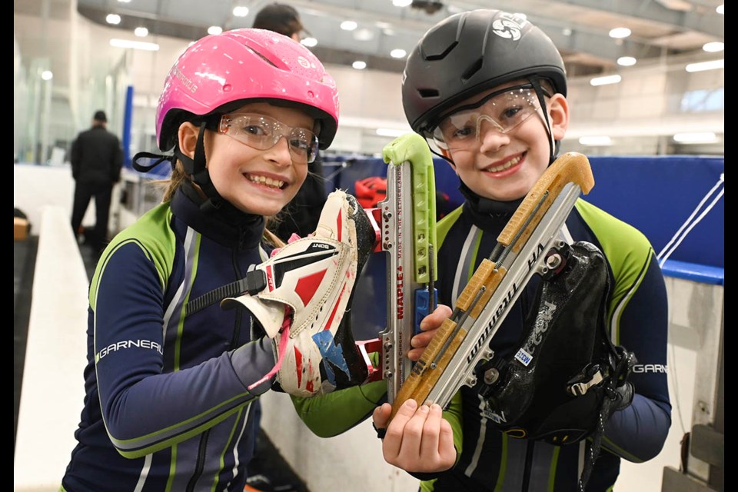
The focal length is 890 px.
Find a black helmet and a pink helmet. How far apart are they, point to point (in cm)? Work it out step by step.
Black helmet: at (474, 61), depth ≈ 107.4 cm
Pink helmet: at (244, 81), depth ≈ 105.8 cm
Difference in the image plane ≈ 27.8 cm
Depth difference = 107.4 − 105.8 = 1.6 cm
Distance = √(difference in the image plane² + depth difference²) = √(27.8² + 1.6²) = 27.8 cm
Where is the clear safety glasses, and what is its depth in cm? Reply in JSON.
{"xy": [485, 111], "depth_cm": 107.7}
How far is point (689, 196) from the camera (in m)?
1.610
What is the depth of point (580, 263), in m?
0.942
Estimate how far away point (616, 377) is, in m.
0.965
